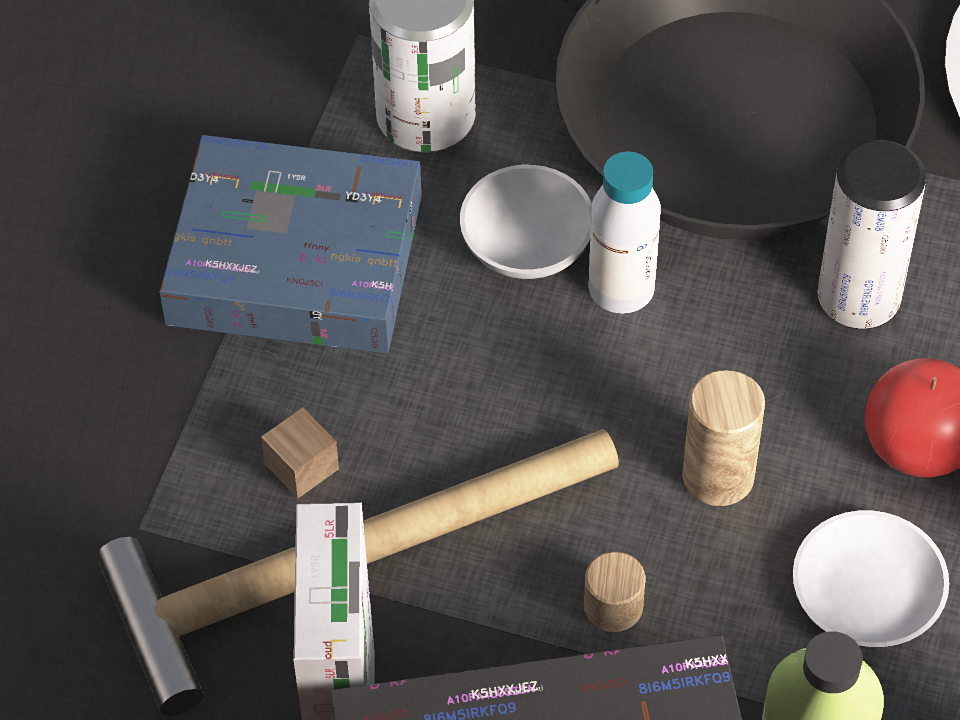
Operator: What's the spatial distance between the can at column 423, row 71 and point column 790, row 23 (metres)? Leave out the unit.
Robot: 0.28
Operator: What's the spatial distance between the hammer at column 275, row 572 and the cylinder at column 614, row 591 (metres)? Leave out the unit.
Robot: 0.20
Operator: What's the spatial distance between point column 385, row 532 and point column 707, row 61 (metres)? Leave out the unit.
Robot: 0.43
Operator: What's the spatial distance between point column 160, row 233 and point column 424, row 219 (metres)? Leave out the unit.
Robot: 0.17
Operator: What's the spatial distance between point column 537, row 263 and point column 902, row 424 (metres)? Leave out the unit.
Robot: 0.27
